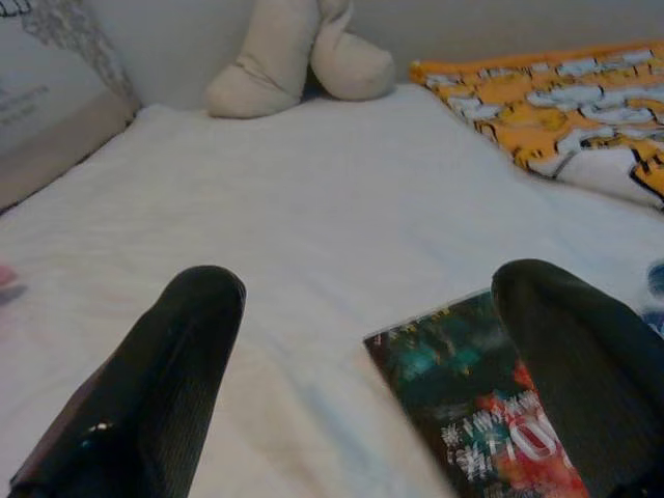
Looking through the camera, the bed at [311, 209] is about 0.58 metres away.
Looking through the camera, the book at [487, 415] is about 0.25 metres away.
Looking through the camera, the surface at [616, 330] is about 0.07 metres away.
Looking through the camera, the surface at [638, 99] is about 0.78 metres away.
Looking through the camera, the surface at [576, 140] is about 0.64 metres away.
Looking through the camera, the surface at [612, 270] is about 0.40 metres away.
